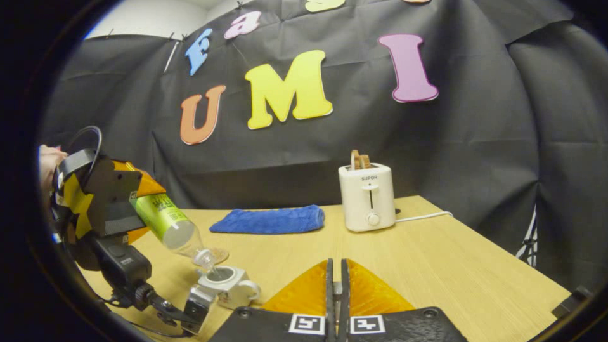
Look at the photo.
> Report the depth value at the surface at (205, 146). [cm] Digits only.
87.7
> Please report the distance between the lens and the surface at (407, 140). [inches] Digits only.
23.2
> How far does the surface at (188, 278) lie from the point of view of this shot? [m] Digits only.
0.285
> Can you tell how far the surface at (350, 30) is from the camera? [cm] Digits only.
62.0
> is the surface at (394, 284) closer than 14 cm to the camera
nope
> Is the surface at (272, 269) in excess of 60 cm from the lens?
nope
